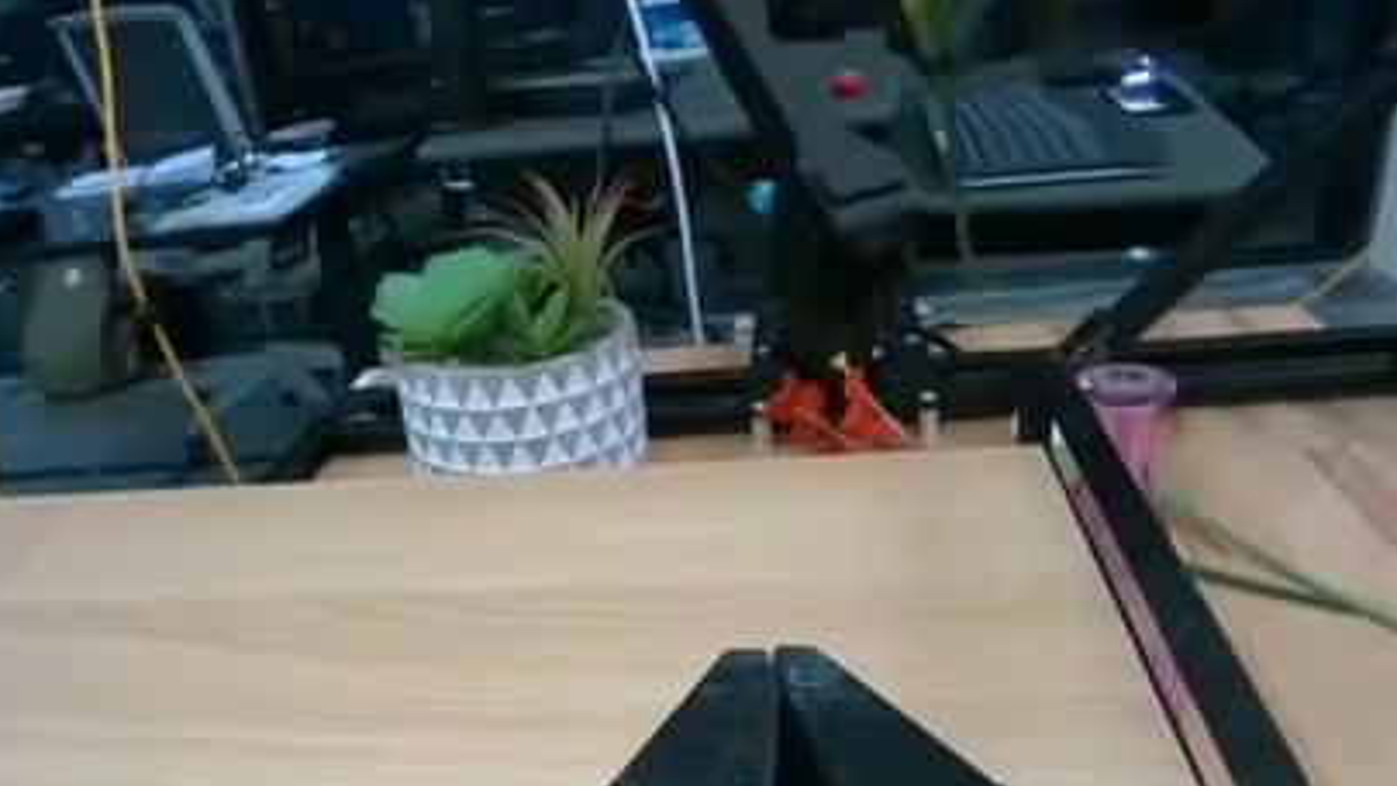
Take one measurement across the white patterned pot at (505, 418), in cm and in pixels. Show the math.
Real size ≈ 12.4 cm
Edges: (406, 420), (638, 382)
Apparent size = √((638 - 406)² + (420 - 382)²) = 235 px
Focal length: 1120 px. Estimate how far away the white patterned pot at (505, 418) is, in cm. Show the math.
Depth = focal length × real size / apparent size = 1120 × 12.4 / 235 = 59.1 cm
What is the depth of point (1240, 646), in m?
0.498
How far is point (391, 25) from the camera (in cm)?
317.9
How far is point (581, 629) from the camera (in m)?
0.299
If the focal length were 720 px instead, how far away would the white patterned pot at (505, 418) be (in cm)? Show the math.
Depth = focal length × real size / apparent size = 720 × 12.4 / 235 = 38.0 cm
